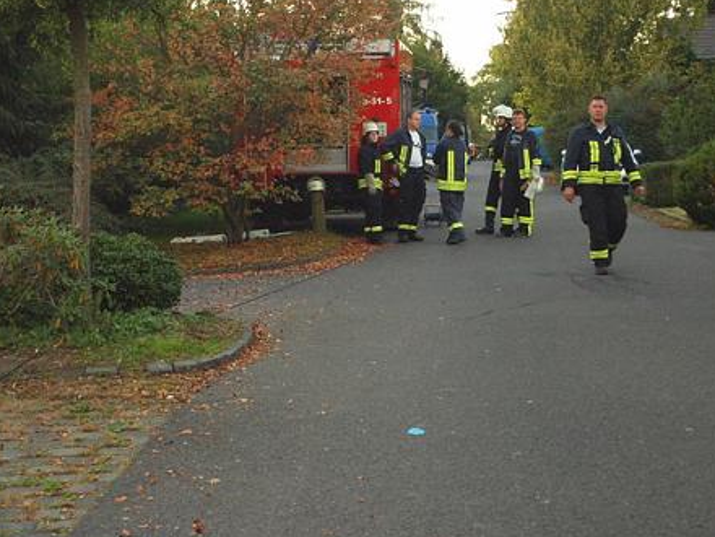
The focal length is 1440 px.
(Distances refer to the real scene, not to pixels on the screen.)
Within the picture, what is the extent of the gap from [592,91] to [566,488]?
143ft

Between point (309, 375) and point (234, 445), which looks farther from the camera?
point (309, 375)

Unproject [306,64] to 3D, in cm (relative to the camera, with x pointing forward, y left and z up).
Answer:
(2014, 71, 284)

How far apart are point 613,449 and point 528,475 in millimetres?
741

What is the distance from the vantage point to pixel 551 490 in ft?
21.9

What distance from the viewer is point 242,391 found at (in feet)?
31.6

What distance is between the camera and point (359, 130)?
23.0m

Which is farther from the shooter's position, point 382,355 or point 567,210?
point 567,210

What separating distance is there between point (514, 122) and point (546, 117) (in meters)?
30.3

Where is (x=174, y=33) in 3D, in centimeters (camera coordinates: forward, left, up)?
(1972, 249, 320)

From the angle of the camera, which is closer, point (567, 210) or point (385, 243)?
point (385, 243)

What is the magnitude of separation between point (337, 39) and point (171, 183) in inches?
123

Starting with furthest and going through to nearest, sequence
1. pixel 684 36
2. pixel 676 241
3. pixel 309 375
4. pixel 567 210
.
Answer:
pixel 684 36
pixel 567 210
pixel 676 241
pixel 309 375

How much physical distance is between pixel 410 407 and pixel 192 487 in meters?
2.18

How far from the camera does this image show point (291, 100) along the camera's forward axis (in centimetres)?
1975

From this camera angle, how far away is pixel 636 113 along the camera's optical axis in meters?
40.0

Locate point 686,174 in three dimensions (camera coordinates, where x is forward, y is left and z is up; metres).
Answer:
(22.23, -5.08, 1.44)

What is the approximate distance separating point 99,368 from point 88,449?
7.95ft

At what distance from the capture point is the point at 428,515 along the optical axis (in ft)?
20.7

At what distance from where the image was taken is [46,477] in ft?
24.1

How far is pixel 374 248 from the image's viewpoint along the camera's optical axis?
2129 cm

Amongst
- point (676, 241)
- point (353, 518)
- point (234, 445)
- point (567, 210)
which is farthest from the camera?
point (567, 210)

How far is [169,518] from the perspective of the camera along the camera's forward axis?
6.41 meters
